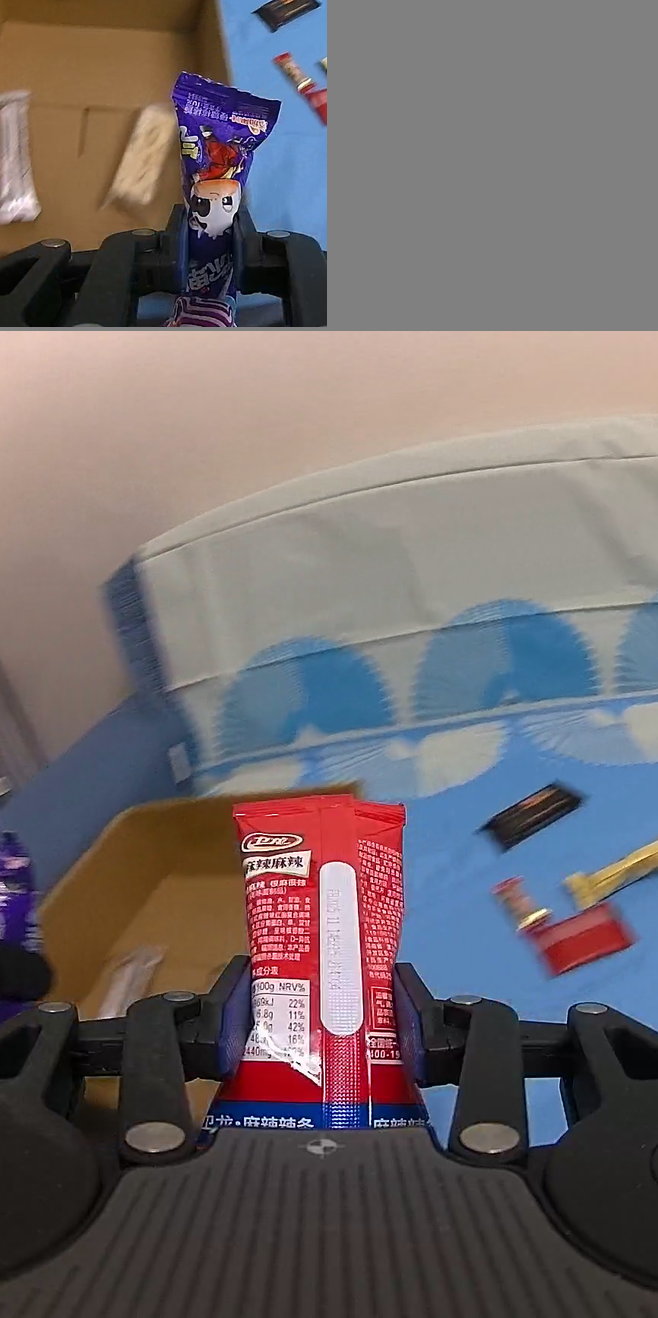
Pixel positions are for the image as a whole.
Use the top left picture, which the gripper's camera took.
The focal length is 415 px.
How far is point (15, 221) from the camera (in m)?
0.356
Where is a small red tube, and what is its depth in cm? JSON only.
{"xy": [293, 71], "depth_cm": 57.9}
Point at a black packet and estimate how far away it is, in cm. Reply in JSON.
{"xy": [287, 9], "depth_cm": 65.5}
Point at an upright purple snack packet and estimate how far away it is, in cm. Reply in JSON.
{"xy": [220, 142], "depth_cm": 14.1}
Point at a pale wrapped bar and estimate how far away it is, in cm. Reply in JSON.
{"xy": [142, 159], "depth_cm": 39.6}
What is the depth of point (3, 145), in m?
0.393
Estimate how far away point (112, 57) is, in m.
0.508
